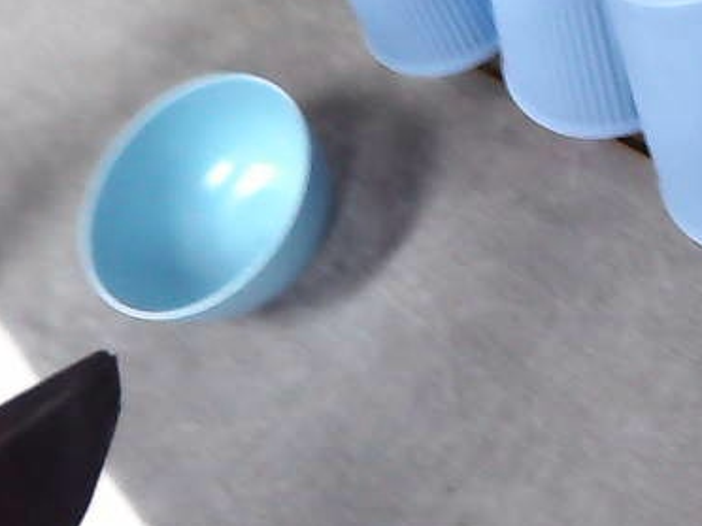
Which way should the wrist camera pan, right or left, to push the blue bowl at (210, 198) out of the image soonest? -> right
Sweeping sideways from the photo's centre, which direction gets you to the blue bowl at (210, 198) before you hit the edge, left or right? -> left
